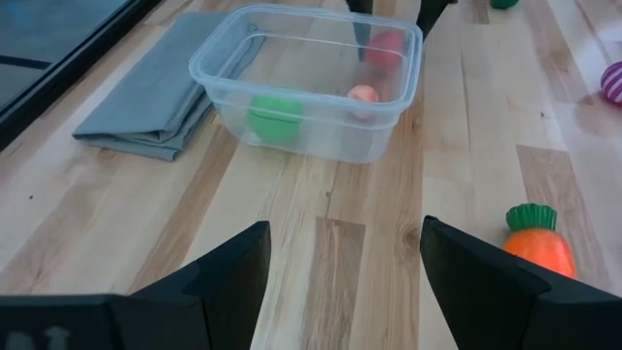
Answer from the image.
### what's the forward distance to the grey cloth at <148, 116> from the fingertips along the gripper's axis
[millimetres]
207 mm

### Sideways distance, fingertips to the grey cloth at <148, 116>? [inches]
left 6.7 in

